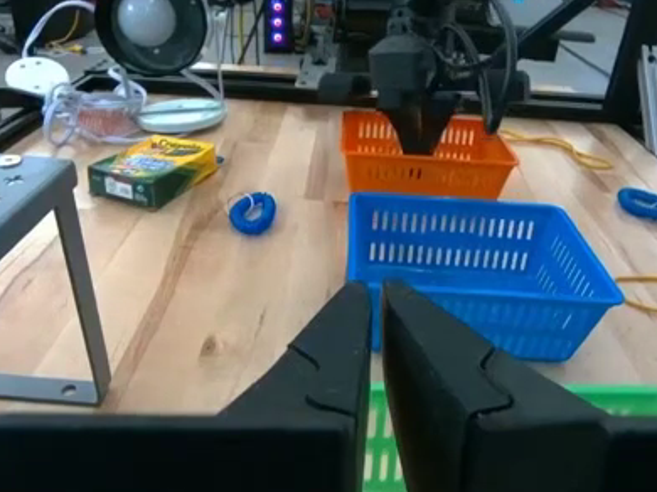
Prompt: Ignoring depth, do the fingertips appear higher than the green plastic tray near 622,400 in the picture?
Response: yes

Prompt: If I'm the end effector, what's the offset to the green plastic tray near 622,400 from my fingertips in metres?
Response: right: 0.119; down: 0.106; forward: 0.098

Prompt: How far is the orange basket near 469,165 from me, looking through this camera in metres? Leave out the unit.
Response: 0.463

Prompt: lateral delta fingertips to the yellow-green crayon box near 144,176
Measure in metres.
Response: left: 0.167

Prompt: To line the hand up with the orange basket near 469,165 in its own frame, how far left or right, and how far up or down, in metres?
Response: right: 0.109; down: 0.072

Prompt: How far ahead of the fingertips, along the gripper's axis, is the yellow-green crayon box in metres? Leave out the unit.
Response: 0.348

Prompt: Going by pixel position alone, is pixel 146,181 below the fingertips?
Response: no

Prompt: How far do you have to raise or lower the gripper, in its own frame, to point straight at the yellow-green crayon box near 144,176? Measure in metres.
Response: down: 0.080

